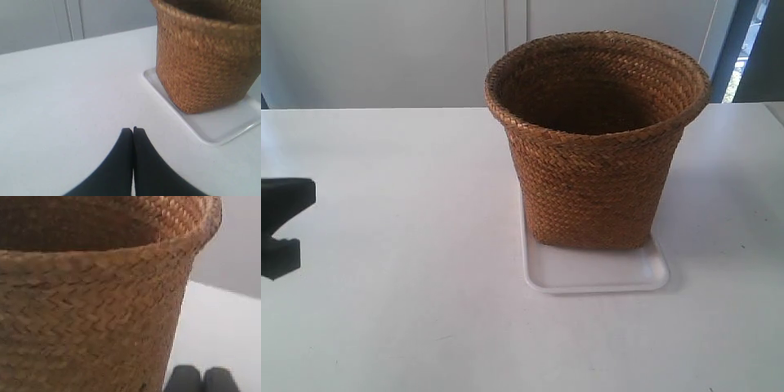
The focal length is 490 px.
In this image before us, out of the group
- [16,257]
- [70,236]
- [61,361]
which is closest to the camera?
[16,257]

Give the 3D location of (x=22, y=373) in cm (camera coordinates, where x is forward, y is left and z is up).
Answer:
(33.8, 6.9, -5.1)

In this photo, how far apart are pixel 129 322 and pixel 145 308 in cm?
1.4

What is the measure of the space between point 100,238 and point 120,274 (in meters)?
0.242

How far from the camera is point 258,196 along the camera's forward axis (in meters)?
0.990

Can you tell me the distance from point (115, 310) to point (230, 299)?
0.444 m

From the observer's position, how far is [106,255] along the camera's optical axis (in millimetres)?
276

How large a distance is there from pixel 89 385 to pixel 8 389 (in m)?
0.053

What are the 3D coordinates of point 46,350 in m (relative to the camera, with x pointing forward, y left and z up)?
(0.325, 0.052, -0.035)

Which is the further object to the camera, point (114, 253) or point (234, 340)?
point (234, 340)

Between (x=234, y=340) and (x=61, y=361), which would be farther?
(x=234, y=340)

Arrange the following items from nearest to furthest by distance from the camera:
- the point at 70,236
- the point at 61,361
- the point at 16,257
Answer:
the point at 16,257 < the point at 61,361 < the point at 70,236

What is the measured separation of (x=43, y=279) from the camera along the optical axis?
0.903 ft

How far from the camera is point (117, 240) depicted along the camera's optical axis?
514mm

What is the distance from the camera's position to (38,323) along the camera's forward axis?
1.012ft

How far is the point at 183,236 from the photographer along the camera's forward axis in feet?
0.989

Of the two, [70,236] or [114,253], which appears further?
[70,236]

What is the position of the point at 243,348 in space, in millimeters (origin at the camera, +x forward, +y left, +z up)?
(625, -145, -71)

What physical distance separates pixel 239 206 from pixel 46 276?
81.3 centimetres

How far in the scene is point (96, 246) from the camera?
20.71 inches

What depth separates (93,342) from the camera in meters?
0.326

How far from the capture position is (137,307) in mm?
324

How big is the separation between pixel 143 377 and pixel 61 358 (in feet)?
0.250
